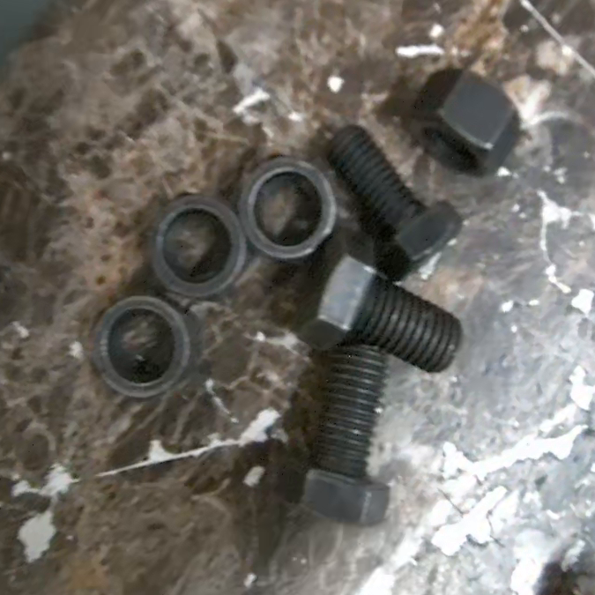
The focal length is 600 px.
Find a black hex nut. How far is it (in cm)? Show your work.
Pixel: (464, 114)
Opposite edges: (418, 95), (512, 148)
Apparent size = sqrt((512 - 418)^2 + (148 - 95)^2) = 108 px
Real size ≈ 2.2 cm
Distance = focal length * real size / apparent size = 600 * 2.2 / 108 = 12.2 cm
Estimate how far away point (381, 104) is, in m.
0.138
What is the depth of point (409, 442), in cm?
13.9
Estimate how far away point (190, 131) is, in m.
0.138
